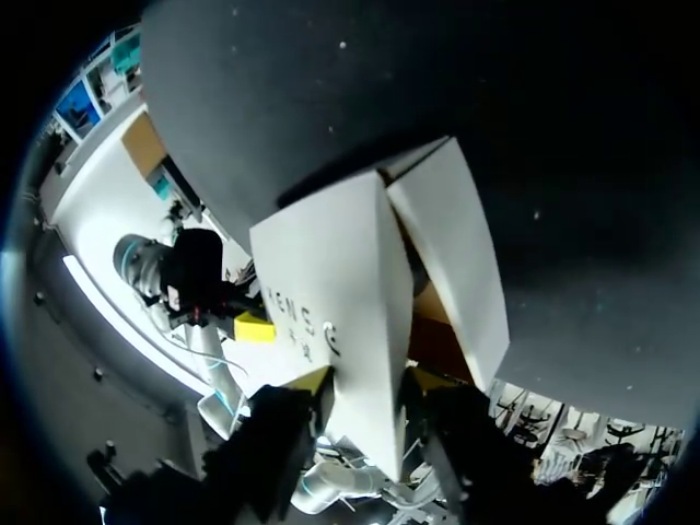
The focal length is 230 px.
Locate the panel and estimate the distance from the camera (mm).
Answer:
[340, 284], 91 mm

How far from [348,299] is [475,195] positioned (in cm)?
6.4

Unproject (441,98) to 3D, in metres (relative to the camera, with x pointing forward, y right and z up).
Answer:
(0.055, 0.025, 0.060)

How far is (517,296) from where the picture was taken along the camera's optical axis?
10.2cm

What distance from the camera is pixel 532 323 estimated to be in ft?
0.353

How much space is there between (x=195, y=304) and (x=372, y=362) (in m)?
0.235

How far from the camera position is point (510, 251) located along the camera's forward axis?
0.283 ft

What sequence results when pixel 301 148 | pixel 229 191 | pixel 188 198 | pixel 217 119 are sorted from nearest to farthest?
pixel 301 148 → pixel 217 119 → pixel 229 191 → pixel 188 198

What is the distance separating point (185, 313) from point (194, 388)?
10.907ft

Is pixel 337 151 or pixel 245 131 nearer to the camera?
pixel 337 151

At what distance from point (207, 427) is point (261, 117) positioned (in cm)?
386.6

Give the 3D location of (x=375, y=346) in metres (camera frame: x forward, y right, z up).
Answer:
(0.084, 0.004, -0.025)

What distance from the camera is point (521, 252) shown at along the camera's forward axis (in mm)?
82

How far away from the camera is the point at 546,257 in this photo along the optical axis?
7.4 cm

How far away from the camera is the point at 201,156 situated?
248mm

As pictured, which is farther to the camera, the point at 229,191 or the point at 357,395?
the point at 229,191

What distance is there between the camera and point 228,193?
29.3 centimetres

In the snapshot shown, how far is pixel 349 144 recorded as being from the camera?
0.097 m
